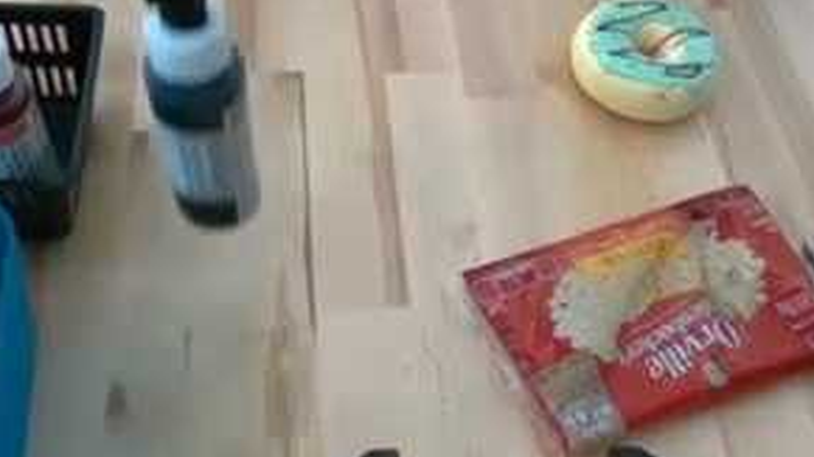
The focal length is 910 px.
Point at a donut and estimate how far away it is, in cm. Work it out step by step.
Location: (646, 46)
Endpoints: (574, 35), (712, 81)
Apparent span = √((712 - 574)² + (81 - 35)²) = 145 px
True span ≈ 7.9 cm
Distance from the camera = focal length × true span / apparent span = 910 × 7.9 / 145 = 49.6 cm
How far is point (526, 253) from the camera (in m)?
0.428
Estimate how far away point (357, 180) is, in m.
0.458
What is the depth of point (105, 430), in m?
0.371
